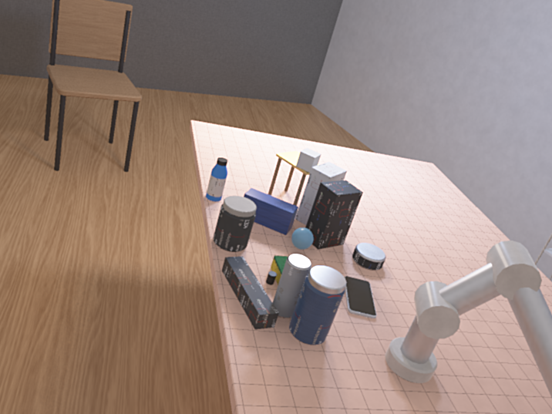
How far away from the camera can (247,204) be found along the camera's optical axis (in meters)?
1.32

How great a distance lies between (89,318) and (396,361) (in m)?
1.35

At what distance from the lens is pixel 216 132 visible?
6.585ft

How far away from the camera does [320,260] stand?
1.41 metres

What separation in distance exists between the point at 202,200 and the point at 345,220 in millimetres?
407

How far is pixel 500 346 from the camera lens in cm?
128.6

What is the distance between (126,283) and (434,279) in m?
1.33

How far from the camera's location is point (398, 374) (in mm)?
1094

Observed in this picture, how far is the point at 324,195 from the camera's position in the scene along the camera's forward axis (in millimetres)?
1416

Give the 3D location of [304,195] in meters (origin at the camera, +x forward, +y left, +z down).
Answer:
(1.533, -0.081, -0.032)

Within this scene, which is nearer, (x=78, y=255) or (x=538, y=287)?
(x=538, y=287)

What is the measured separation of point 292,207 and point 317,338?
461mm

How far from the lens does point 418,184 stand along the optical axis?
2.08 meters

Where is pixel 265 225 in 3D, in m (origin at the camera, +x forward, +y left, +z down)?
(1.484, 0.028, 0.050)

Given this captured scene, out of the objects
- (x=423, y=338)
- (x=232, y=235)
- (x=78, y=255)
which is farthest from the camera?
(x=78, y=255)

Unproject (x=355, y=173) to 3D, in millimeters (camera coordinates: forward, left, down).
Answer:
(2014, -291, -125)

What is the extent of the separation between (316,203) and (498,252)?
1.749 feet

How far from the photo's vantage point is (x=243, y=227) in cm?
130.0

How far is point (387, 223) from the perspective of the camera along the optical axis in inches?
67.19

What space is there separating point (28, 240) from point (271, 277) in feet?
5.05

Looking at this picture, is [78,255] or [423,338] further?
[78,255]

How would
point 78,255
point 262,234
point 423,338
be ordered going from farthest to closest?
1. point 78,255
2. point 262,234
3. point 423,338

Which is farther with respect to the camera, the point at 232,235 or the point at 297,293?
the point at 232,235
